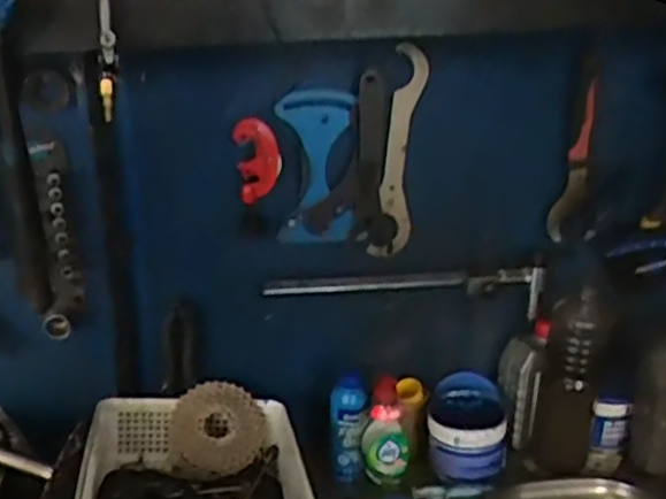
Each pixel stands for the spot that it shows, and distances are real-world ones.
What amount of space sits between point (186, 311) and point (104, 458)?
0.716ft

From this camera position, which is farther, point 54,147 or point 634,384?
point 634,384

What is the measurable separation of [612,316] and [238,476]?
520 mm

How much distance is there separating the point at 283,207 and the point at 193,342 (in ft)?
0.698

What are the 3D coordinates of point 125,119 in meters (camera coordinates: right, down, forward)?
(-0.245, -0.154, 0.928)

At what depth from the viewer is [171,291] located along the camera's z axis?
3.293ft

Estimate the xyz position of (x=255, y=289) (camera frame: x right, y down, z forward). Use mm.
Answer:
(-100, 52, 1030)

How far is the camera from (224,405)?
1024 mm

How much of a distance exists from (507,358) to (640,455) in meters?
0.228

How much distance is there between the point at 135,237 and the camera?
3.157 ft

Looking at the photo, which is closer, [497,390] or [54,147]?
[54,147]

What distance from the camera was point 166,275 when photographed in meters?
0.996

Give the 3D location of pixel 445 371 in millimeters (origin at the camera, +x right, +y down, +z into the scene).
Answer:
(161, 175, 1141)

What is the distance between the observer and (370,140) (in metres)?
0.993

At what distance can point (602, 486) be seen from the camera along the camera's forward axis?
100.5 centimetres

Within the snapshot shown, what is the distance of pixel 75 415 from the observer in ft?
3.286

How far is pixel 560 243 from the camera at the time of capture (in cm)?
111.0

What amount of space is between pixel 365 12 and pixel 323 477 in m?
0.585

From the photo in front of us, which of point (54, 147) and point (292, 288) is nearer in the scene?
point (54, 147)

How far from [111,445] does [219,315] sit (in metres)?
0.219

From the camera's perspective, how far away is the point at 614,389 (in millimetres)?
1043
